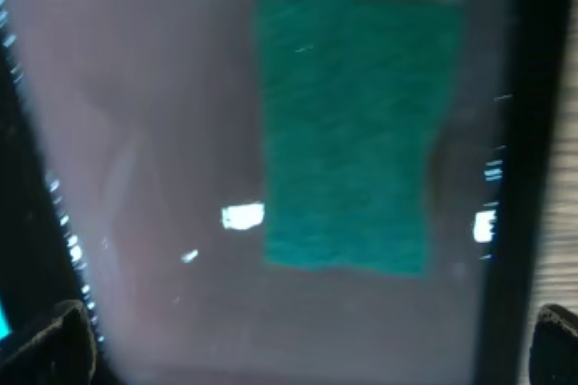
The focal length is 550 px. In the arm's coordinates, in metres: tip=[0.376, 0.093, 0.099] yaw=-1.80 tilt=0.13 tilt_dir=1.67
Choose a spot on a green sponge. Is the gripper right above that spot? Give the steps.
Green sponge: pixel (356, 46)
Where the gripper would land: (347, 99)
Gap right in the image ≈ 0.002 m
Gap up in the image ≈ 0.019 m
Image right, in the arm's axes = (cos(yaw), sin(yaw)) = (cos(-1.80), sin(-1.80)) = (-0.227, -0.974)
Image up, in the arm's axes = (-sin(yaw), cos(yaw)) = (0.974, -0.227)
Move = gap right · image right + gap up · image up = 0.002 · (-0.227, -0.974) + 0.019 · (0.974, -0.227) = (0.018, -0.006) m
Target = tip + move = (0.376, 0.093) + (0.018, -0.006) = (0.394, 0.087) m
Distance to move = √(0.018² + (-0.006)²) = 0.019 m
Lined up (within 0.02 m)? 0.019 < 0.02, so yes
